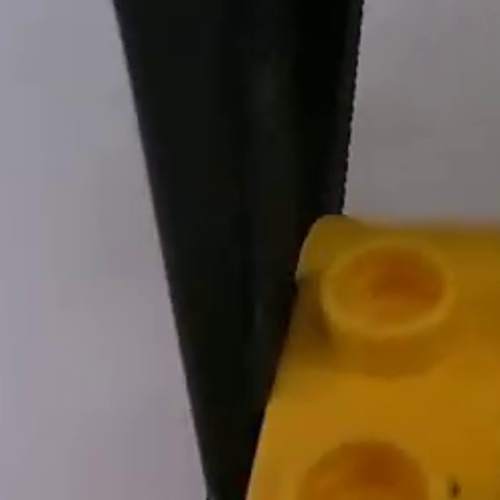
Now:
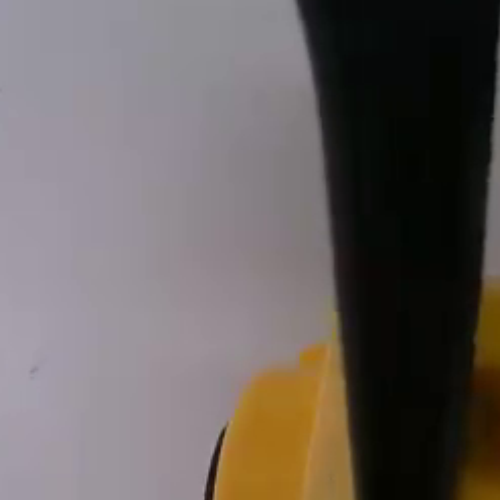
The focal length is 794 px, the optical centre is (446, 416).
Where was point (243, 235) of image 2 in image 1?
[80, 278]
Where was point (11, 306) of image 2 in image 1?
out of view
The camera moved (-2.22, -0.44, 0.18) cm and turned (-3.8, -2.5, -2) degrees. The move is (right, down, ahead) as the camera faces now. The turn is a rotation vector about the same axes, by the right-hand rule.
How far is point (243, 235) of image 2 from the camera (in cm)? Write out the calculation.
Match in image 1: (80, 278)
Lens distortion: small
With the camera's turn undone = (80, 278) rotated by (3.8, 2.5, 2) degrees = (122, 214)
Parallax in x = 122 − 243 = -121 px
Pixels from centre = 122 − 446 = -324 px
Depth = (focal length × move right − pixels from centre × move ahead) / parallax = (794 × (-2.22) − (-324) × 0.18) / (-121) = (-1762.68 − (-58.32)) / (-121) = -1704.36 / (-121) = 14.1 cm
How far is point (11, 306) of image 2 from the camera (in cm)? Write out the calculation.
Match in image 1: out of view, so can't triangulate
Depth by eye ≈ 13.1 cm
